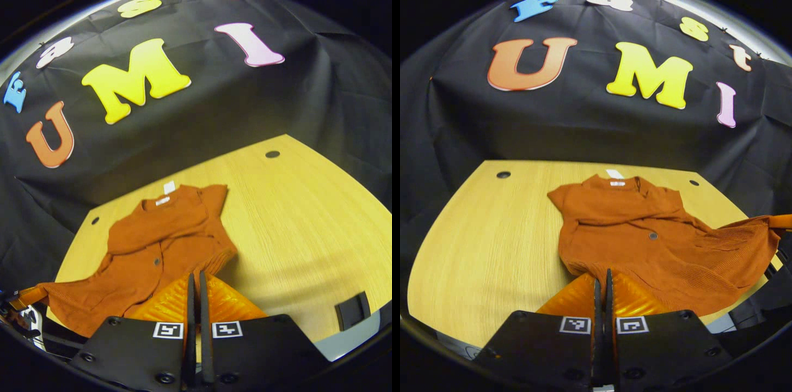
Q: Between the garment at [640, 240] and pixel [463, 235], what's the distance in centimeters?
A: 41.0 cm
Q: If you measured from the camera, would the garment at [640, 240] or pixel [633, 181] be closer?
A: the garment at [640, 240]
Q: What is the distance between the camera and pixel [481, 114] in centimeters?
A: 50.0 cm
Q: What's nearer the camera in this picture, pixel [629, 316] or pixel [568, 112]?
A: pixel [629, 316]
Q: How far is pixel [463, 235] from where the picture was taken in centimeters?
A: 30.0 cm
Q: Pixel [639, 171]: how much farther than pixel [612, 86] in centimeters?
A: 21.9 cm
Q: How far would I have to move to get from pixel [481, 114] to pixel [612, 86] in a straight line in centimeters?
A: 52.1 cm
